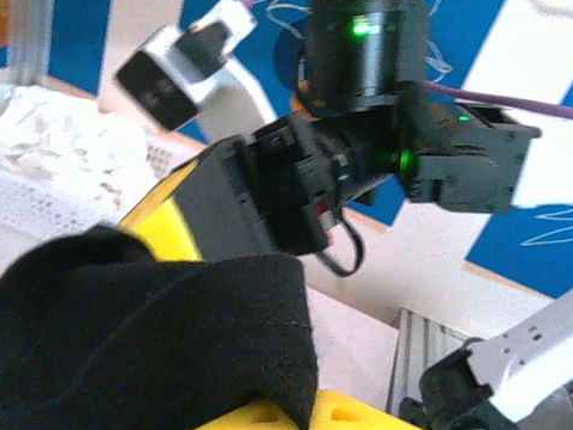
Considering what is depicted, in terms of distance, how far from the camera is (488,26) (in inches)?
23.85

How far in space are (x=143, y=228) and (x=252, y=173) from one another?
63 mm

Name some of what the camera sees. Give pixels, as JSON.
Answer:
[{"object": "black cloth", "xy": [96, 350]}]

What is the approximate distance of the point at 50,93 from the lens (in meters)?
0.765

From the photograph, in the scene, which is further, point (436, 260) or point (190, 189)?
point (436, 260)

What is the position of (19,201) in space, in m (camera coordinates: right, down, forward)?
(-0.332, -0.017, 0.591)

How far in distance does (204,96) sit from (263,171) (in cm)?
4.9

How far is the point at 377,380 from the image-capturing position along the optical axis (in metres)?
0.606

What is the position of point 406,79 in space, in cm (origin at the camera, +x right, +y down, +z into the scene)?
(7.1, -7.9, 27.8)

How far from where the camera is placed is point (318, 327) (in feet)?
2.169

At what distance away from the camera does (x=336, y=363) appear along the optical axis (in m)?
0.608

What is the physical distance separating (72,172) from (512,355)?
586 mm

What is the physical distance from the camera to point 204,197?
20.9cm

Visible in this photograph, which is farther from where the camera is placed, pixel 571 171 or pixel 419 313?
pixel 419 313

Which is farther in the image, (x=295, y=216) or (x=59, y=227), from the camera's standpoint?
(x=59, y=227)

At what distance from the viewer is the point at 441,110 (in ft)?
0.990

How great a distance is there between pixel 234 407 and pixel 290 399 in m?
0.011

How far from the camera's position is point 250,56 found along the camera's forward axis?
0.705 metres
